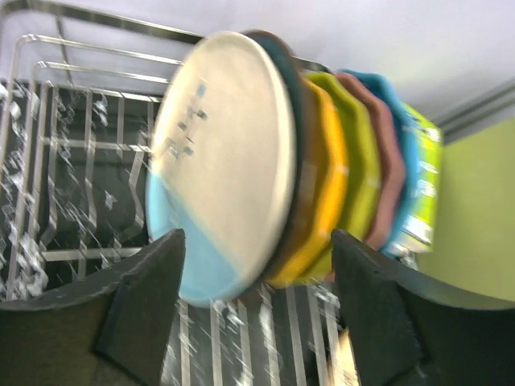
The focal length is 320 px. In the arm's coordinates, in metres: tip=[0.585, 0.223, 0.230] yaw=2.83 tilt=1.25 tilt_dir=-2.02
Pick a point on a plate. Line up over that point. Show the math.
Plate: pixel (220, 178)
Going straight down, the gripper lands at: (213, 264)
Offset right in the picture ≈ -0.003 m
Offset up in the picture ≈ 0.057 m
Picture right, in the arm's axes = (cos(yaw), sin(yaw)) = (cos(2.83), sin(2.83)) = (-0.952, 0.307)
Picture up, in the arm's axes = (-sin(yaw), cos(yaw)) = (-0.307, -0.952)
Move = offset right × picture right + offset up × picture up = -0.003 × (-0.952, 0.307) + 0.057 × (-0.307, -0.952) = (-0.015, -0.055) m
Target = tip + move = (0.585, 0.223) + (-0.015, -0.055) = (0.570, 0.168) m
Distance to move = √((-0.015)² + (-0.055)²) = 0.057 m
Lined up already (within 0.02 m)? 0.057 ≥ 0.02, so no
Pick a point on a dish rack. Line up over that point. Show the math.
Dish rack: pixel (67, 129)
Going straight down, the gripper lands at: (213, 264)
Offset right in the picture ≈ -0.137 m
Offset up in the picture ≈ 0.149 m
Picture right, in the arm's axes = (cos(yaw), sin(yaw)) = (cos(2.83), sin(2.83)) = (-0.952, 0.307)
Picture up, in the arm's axes = (-sin(yaw), cos(yaw)) = (-0.307, -0.952)
Move = offset right × picture right + offset up × picture up = -0.137 × (-0.952, 0.307) + 0.149 × (-0.307, -0.952) = (0.085, -0.184) m
Target = tip + move = (0.585, 0.223) + (0.085, -0.184) = (0.670, 0.039) m
Distance to move = √(0.085² + (-0.184)²) = 0.203 m
Lined up already (within 0.02 m)? 0.203 ≥ 0.02, so no
